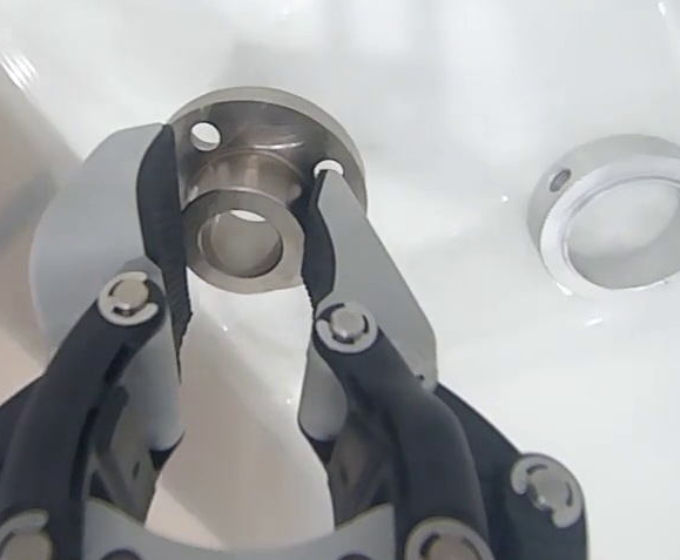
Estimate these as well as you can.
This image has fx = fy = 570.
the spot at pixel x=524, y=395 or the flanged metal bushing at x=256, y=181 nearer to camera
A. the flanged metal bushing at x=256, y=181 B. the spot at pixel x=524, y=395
A. the flanged metal bushing at x=256, y=181
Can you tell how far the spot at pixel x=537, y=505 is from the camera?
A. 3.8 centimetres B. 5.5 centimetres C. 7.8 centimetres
C. 7.8 centimetres
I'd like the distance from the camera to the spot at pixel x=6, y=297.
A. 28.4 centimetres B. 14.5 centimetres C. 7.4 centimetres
B. 14.5 centimetres
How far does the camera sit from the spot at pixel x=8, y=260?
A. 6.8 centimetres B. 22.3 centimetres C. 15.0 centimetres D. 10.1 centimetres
C. 15.0 centimetres
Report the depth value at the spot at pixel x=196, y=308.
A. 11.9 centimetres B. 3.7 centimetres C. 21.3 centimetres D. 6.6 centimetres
C. 21.3 centimetres
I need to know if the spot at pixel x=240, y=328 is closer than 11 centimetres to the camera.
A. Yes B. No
B. No
